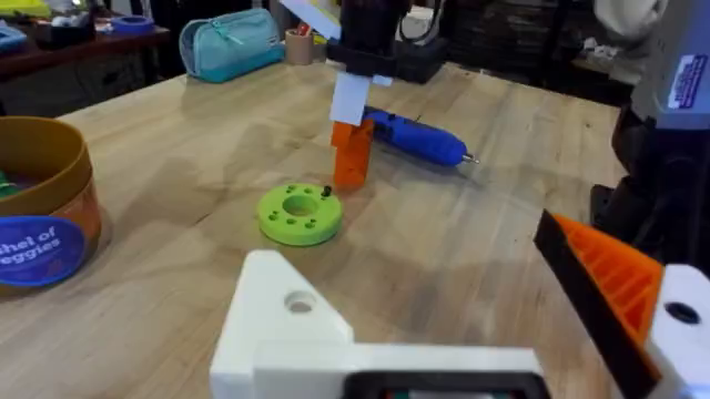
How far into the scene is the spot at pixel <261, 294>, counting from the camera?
about 11.1 centimetres
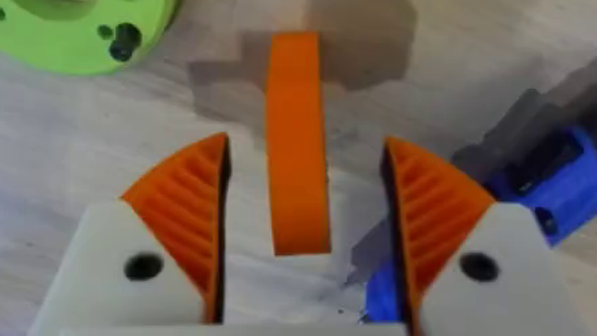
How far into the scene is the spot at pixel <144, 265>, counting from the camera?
about 12.2 centimetres
